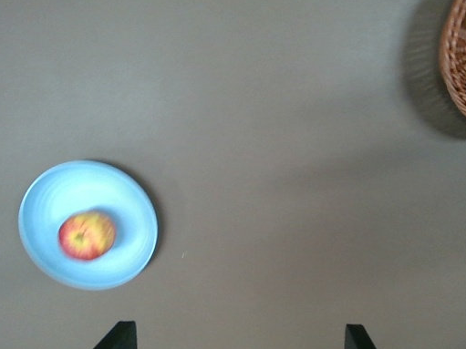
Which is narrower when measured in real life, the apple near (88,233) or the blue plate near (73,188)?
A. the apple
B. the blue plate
A

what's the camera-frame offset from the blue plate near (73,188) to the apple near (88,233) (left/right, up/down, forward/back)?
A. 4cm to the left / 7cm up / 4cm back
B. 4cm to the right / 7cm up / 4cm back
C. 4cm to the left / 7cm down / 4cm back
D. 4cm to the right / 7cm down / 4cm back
D

